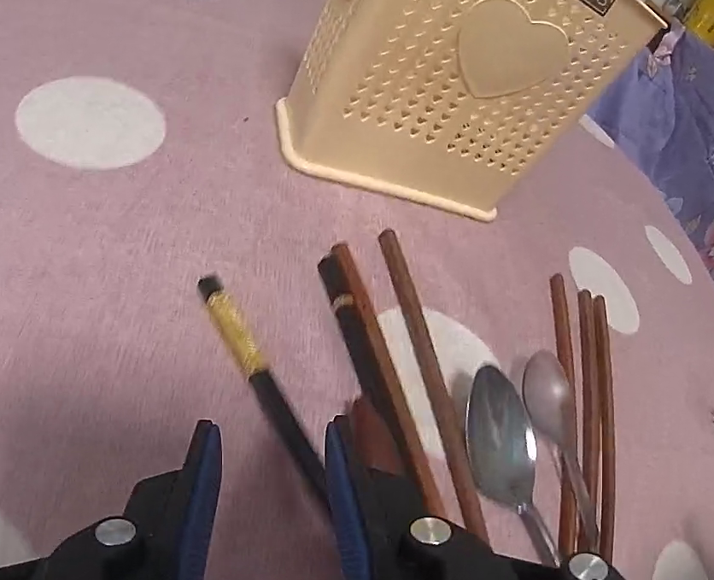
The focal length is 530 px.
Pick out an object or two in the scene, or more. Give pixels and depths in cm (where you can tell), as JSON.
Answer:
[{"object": "steel spoon", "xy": [500, 436], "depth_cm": 18.6}, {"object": "gold band", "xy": [248, 360]}, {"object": "cream perforated utensil holder", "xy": [461, 61], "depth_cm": 20.7}]

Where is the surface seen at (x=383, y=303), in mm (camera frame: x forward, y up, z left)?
(220, -6, -11)

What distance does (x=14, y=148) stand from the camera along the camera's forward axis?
0.577ft

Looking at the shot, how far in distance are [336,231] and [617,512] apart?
190 millimetres

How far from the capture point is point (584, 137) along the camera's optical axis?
51.5 centimetres

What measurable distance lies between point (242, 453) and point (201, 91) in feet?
0.624

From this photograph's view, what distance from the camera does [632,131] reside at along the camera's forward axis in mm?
827

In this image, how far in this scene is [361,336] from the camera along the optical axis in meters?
0.195

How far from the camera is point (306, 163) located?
0.245 metres

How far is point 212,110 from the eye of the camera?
24.7 centimetres

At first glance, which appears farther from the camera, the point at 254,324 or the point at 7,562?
the point at 254,324

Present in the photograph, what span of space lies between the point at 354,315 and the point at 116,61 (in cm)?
18.5

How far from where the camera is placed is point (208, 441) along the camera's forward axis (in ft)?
0.349

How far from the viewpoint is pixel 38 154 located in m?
0.180

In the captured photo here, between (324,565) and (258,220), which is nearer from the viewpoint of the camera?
(324,565)

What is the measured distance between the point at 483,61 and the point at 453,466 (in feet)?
0.542

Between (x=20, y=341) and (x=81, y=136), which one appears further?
(x=81, y=136)

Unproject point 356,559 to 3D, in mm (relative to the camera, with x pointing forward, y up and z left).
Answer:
(80, -45, -1)
